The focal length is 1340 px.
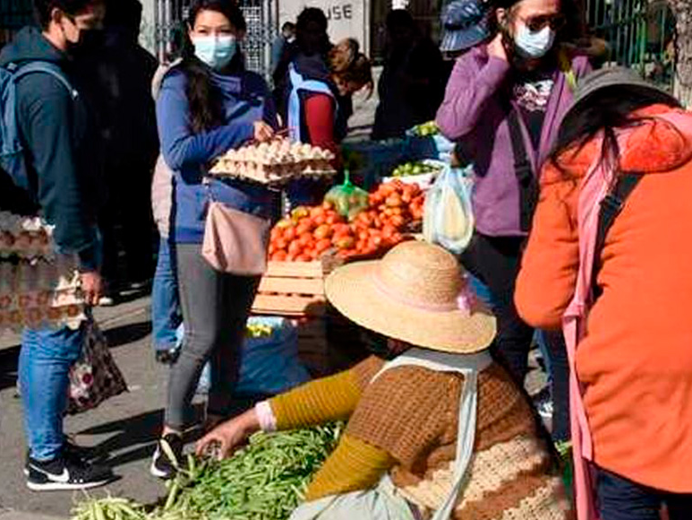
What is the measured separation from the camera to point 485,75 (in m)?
4.84

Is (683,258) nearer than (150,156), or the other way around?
(683,258)

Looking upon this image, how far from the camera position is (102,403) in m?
6.26

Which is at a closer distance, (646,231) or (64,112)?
(646,231)

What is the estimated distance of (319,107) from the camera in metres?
6.84

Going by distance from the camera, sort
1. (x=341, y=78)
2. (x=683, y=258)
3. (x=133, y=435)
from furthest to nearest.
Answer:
1. (x=341, y=78)
2. (x=133, y=435)
3. (x=683, y=258)

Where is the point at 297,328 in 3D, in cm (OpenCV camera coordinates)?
(-24, 34, 666)

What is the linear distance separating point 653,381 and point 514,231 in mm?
1945

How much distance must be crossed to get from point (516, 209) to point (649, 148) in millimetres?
1900

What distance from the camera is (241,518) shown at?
3854 millimetres

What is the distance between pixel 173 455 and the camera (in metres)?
4.98

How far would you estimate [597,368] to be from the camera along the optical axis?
10.2 ft

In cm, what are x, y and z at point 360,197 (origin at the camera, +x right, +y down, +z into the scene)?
(8, -35, 759)

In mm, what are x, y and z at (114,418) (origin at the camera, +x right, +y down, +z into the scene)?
(-1068, 728, 6176)

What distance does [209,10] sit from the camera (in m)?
5.01

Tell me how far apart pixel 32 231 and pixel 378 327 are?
1472 millimetres

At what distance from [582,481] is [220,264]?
2.05 metres

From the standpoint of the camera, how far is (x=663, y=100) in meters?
3.20

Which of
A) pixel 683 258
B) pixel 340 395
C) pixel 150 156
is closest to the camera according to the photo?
pixel 683 258

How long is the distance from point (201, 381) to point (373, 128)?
4.90 meters

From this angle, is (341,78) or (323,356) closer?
(323,356)

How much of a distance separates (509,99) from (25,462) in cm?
237

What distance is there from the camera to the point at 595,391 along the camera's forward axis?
3125 mm
